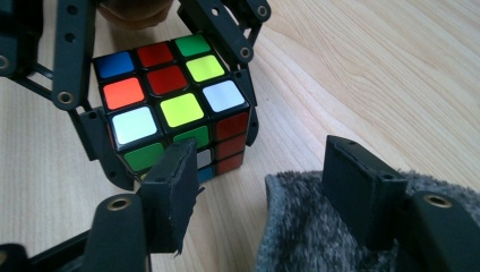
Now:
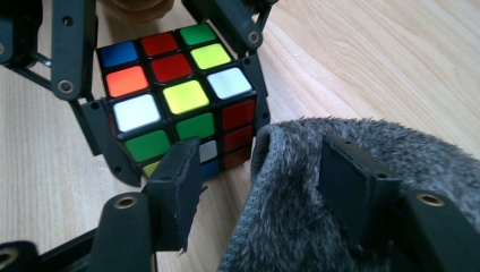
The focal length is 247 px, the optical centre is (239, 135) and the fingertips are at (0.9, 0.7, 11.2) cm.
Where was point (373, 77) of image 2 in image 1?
[394, 115]
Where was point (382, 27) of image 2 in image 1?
[399, 61]
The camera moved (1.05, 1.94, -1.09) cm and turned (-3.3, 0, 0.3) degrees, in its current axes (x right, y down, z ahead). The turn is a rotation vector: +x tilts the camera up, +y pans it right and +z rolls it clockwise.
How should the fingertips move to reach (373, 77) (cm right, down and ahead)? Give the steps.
Match in image 1: (394, 115)
Lens distortion: small
Corrected for the turn = (394, 115) rotated by (3.3, 0, -0.3) degrees = (395, 100)
Parallax in y = 100 − 77 = 23 px
Pixels from centre = 100 − 135 = -35 px
Depth = (focal length × move down − pixels from centre × move ahead) ÷ parallax = (247 × 1.94 − (-35) × (-1.09)) ÷ 23 = (479.18 − 38.15) ÷ 23 = 441.03 ÷ 23 = 19.2 cm
Right of the camera = (x − centre x) × depth ÷ focal length = (373 − 239) × 19.2 ÷ 247 = 10.4 cm
Down from the camera = (y − centre y) × depth ÷ focal length = (77 − 135) × 19.2 ÷ 247 = -4.5 cm
Offset = (right, down, depth) − fingertips = (10.4, -4.5, 19.2) − (0.9, 0.7, 11.2) = (9.5, -5.2, 8.0) cm
Is that point where the fingertips would close? no
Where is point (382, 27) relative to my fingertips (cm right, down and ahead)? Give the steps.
Match in image 1: (399, 61)
Lens distortion: small
Corrected for the turn = (399, 61) rotated by (3.3, 0, -0.3) degrees = (402, 44)
Parallax in x = 402 − 382 = 20 px
Pixels from centre = 402 − 239 = 163 px
Depth = (focal length × move right − pixels from centre × move ahead) ÷ parallax = (247 × 1.05 − 163 × (-1.09)) ÷ 20 = (259.35 − (-177.67)) ÷ 20 = 437.02 ÷ 20 = 21.9 cm
Right of the camera ≈ 12.8 cm
Down from the camera ≈ -9.7 cm
Offset = (right, down, depth) − fingertips = (12.8, -9.7, 21.9) − (0.9, 0.7, 11.2) = (11.9, -10.4, 10.7) cm
Is that point where the fingertips would close? no
